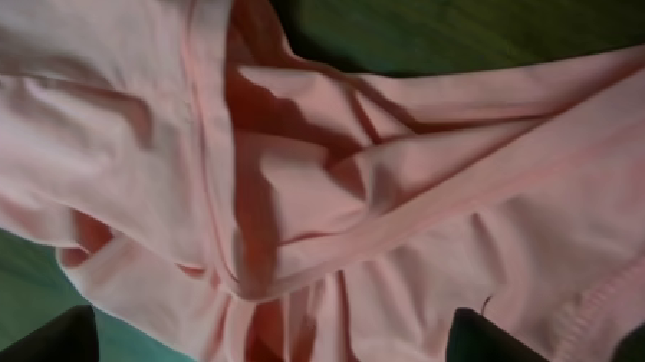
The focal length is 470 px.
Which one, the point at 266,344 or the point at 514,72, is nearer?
the point at 514,72

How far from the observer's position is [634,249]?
0.210 m

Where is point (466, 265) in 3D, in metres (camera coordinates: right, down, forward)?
(0.066, 0.039, 0.227)

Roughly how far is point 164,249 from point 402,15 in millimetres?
163

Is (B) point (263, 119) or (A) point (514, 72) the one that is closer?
(A) point (514, 72)

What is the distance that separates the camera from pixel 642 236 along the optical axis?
207 millimetres

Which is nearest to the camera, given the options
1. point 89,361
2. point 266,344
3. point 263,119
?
point 89,361

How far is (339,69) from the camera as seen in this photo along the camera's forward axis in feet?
0.753

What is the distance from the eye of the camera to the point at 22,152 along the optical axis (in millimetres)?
256

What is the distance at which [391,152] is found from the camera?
22.1cm

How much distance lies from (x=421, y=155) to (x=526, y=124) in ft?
0.149

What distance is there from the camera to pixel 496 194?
0.701 ft

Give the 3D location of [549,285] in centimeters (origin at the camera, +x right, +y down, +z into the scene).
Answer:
(10.0, 4.6, 21.9)

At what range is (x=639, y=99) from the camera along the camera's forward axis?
0.647 ft

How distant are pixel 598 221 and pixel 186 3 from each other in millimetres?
208

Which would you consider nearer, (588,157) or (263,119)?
(588,157)

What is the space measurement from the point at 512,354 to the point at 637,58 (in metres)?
0.172

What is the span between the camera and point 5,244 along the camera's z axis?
317 mm

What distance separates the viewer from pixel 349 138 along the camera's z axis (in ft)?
0.749

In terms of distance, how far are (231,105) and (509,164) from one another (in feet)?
0.422

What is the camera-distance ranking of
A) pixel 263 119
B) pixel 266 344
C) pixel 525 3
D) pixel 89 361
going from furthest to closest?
pixel 266 344, pixel 263 119, pixel 525 3, pixel 89 361

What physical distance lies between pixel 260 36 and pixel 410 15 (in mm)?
70

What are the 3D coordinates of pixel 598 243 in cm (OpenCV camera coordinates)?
(11.7, 2.7, 21.2)
